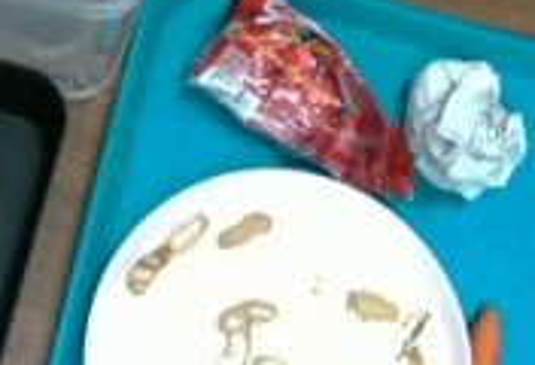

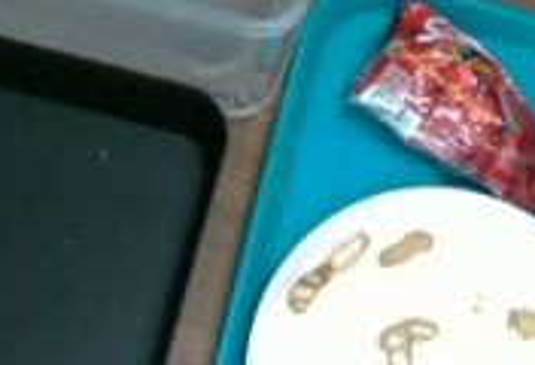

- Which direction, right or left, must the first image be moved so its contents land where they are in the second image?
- Right.
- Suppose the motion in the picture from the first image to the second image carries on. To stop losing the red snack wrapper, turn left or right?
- Right.
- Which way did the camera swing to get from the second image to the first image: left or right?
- Right.
